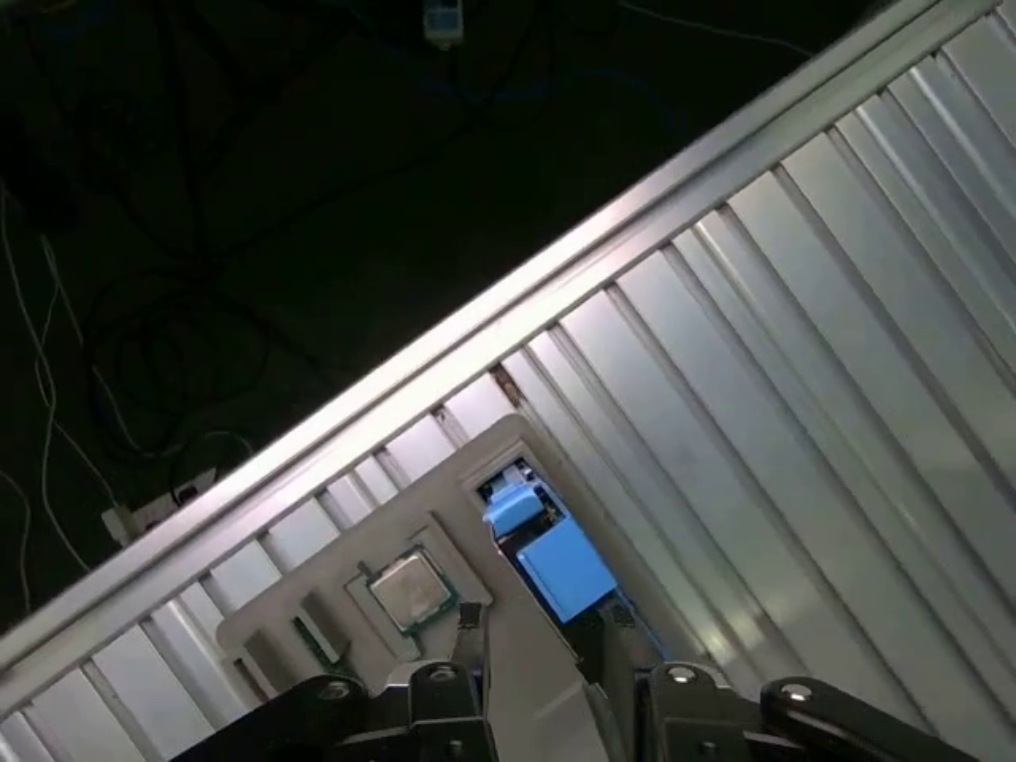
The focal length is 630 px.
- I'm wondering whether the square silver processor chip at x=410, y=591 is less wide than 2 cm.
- No.
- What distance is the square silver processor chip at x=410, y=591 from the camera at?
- 328 mm.
